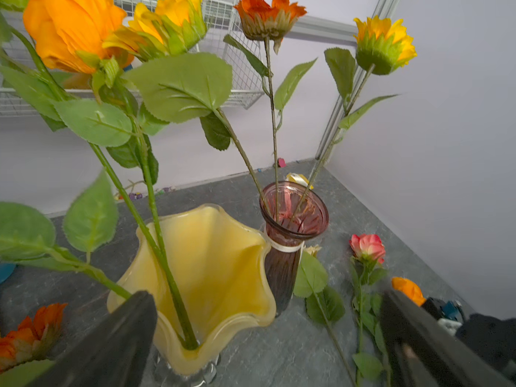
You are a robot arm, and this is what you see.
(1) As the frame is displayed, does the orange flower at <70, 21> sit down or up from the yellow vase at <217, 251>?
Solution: up
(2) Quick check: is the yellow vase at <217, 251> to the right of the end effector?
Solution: no
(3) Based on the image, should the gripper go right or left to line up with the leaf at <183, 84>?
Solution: left
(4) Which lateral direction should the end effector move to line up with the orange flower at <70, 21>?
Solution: left
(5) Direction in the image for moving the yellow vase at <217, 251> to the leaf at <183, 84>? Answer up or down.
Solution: up
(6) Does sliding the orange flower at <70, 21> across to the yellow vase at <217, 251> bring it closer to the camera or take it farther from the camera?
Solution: farther
